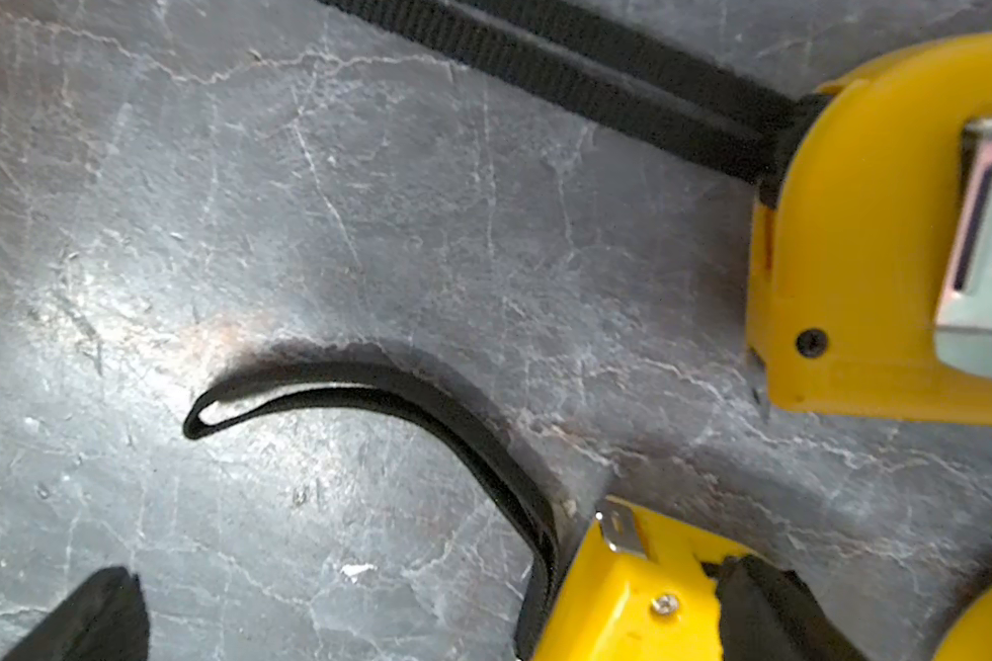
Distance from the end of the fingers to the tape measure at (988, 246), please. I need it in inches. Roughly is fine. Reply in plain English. Distance from the fingertips to the tape measure at (988, 246): 4 inches.
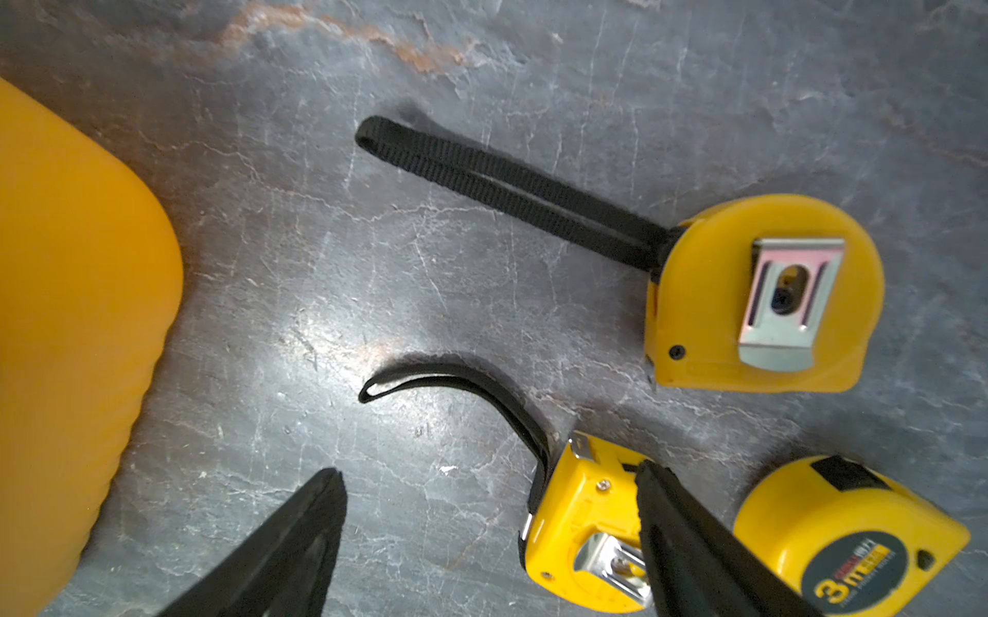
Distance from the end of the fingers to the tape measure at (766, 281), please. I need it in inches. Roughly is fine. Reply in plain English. Distance from the fingertips to the tape measure at (766, 281): 4 inches.
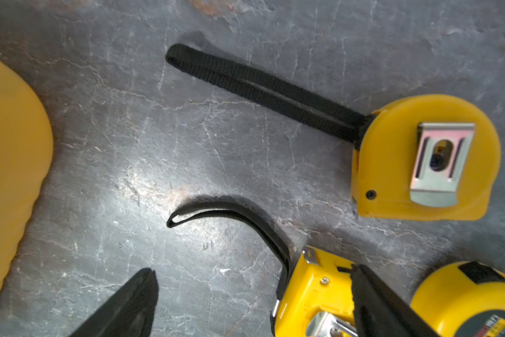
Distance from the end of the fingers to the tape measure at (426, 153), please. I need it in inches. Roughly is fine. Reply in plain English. Distance from the fingertips to the tape measure at (426, 153): 4 inches.
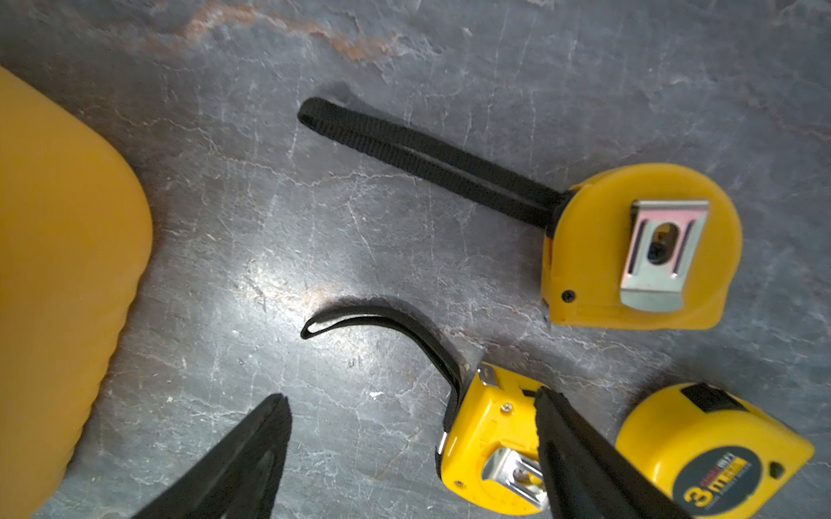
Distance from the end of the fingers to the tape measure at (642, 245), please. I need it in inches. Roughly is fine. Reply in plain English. Distance from the fingertips to the tape measure at (642, 245): 4 inches.
